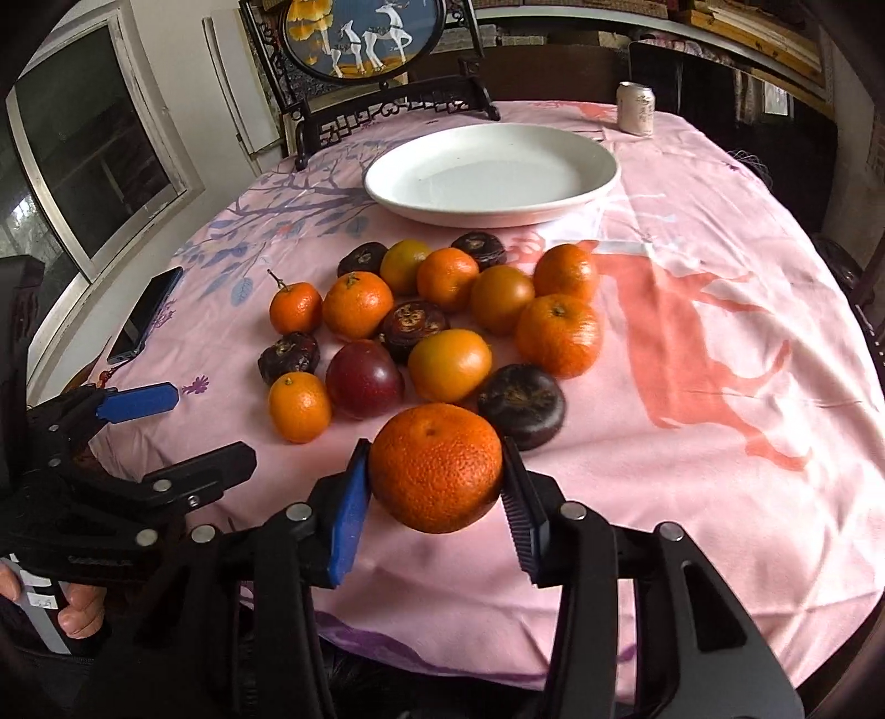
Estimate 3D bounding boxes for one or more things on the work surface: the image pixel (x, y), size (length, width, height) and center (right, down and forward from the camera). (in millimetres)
yellow-orange citrus fruit: [561, 335], [37, 37, 26], [57, -8, 159] mm
yellow-orange citrus fruit: [300, 405], [30, 27, 27], [-71, 26, 162] mm

